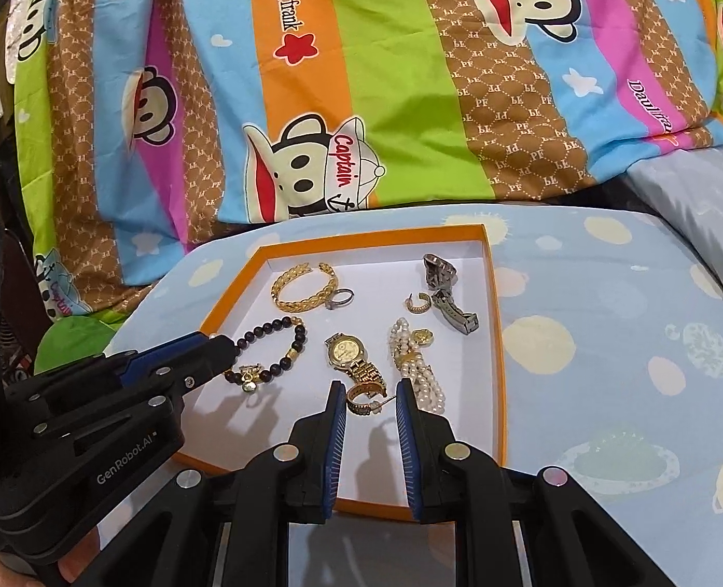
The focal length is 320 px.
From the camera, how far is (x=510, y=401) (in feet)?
0.495

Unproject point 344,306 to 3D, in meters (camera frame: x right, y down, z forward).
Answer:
(-0.013, 0.010, 0.246)

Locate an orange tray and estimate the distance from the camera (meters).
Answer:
(500, 358), 0.142 meters

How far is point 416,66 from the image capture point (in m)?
0.366

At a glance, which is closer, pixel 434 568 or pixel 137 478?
pixel 137 478

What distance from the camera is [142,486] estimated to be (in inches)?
6.20

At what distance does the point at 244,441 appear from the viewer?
0.568ft

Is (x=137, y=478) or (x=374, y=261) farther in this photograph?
(x=374, y=261)

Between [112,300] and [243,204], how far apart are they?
338mm

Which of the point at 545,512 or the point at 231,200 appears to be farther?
the point at 231,200

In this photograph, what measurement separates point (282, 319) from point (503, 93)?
1.298 feet

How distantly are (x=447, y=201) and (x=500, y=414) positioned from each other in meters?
0.320

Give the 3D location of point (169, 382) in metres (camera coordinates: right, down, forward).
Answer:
(-0.073, 0.033, 0.103)

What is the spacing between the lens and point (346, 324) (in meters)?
0.231

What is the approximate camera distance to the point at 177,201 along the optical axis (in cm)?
53.3

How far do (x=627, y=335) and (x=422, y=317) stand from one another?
14.4cm

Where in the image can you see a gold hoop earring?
(365,397)

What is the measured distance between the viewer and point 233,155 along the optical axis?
18.33 inches

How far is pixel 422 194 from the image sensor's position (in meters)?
0.397
